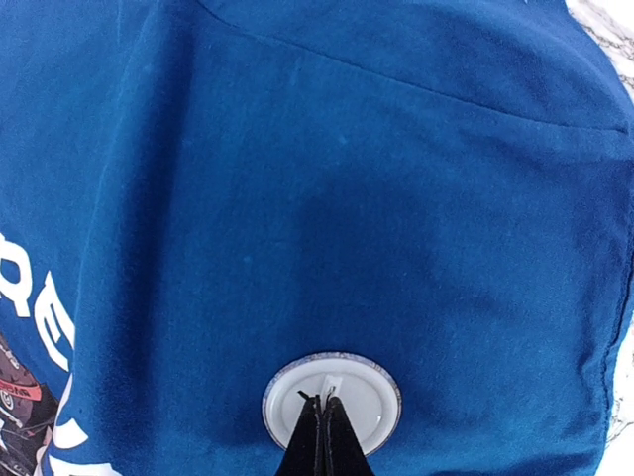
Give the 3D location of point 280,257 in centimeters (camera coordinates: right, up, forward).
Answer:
(-1.0, -0.5, 9.0)

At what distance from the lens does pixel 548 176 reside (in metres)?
0.086

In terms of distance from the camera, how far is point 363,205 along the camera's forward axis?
88mm

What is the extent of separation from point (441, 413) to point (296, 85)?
10.6 cm

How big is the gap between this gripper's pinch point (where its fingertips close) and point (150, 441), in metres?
0.063

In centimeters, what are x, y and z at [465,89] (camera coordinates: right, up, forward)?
(4.2, 4.2, 8.5)

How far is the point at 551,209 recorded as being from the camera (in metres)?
0.087

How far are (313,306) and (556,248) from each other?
77 millimetres

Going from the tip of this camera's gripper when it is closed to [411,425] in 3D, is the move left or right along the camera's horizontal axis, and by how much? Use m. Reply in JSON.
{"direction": "right", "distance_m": 0.028}

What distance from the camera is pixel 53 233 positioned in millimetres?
91

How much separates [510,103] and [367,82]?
4.4cm

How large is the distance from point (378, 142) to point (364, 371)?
64mm

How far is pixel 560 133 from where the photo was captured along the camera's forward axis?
0.267 ft

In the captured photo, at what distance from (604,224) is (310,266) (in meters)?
0.097

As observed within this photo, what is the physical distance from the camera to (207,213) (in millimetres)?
89

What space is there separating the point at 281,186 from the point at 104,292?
0.183 feet

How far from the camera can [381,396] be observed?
9.1 cm

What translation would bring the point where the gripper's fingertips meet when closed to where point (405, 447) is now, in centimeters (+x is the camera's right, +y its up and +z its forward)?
(2.7, -1.6, 0.0)

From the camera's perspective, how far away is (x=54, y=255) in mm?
91

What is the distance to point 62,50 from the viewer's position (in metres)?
0.086

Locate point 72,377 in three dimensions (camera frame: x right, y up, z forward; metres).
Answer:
(-0.071, -0.041, 0.074)

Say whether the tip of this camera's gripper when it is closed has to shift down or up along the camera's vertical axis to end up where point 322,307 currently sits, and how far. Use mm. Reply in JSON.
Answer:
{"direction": "up", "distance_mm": 33}
